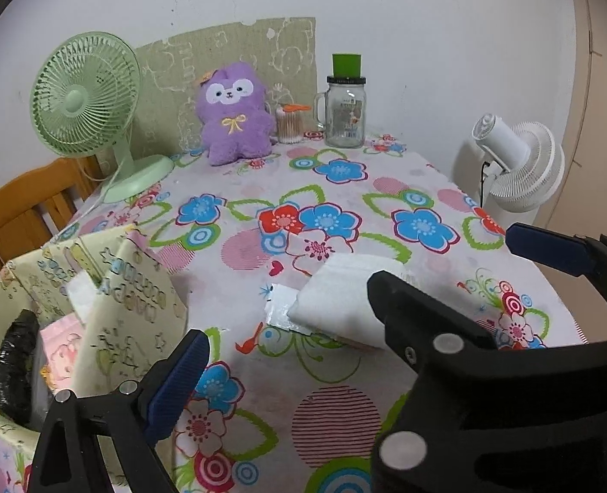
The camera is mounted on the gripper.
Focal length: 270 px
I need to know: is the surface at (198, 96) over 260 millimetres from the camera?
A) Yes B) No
A) Yes

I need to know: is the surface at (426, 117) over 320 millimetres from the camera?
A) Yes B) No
A) Yes

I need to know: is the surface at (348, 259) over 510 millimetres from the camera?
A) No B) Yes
A) No

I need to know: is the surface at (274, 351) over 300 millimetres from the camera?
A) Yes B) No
B) No

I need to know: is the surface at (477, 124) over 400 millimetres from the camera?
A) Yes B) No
A) Yes

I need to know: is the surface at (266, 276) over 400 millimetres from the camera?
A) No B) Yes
A) No

